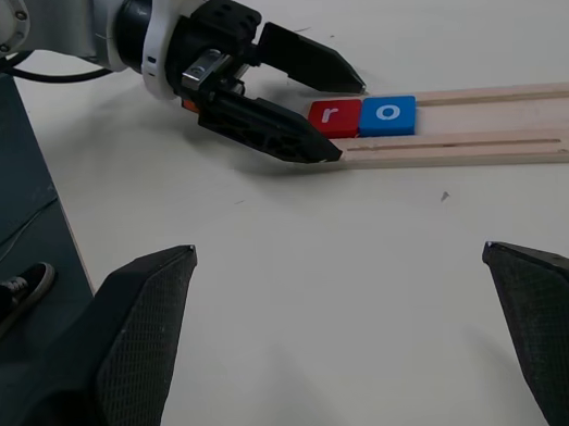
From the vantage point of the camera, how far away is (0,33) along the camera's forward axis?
228mm

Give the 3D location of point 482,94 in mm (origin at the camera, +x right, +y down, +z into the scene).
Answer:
(110, -66, 234)

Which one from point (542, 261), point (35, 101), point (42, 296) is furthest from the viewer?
point (42, 296)

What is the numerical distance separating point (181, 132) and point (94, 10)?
0.264ft

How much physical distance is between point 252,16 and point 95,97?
158mm

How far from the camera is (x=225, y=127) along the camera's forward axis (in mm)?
229

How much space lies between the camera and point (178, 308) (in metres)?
0.093

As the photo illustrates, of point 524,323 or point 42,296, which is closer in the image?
point 524,323

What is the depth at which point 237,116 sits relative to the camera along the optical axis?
0.217 metres

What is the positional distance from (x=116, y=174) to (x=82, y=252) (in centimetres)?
5.7

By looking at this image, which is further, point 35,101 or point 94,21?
point 35,101

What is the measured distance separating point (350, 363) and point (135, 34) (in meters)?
0.202

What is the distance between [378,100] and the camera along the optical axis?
0.803 feet

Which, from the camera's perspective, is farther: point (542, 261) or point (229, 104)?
point (229, 104)

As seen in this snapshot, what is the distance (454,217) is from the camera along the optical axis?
18.5 centimetres

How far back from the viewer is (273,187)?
0.724 ft

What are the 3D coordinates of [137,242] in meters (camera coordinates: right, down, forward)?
(-0.073, 0.015, 0.216)

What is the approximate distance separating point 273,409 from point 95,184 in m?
0.179

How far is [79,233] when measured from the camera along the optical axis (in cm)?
23.5

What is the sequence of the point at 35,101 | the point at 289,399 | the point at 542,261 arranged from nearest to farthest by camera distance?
the point at 542,261 → the point at 289,399 → the point at 35,101

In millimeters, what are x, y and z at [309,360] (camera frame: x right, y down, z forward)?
(9, 55, 158)

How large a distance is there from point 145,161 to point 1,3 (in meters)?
0.104

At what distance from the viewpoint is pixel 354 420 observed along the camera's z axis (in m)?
0.141
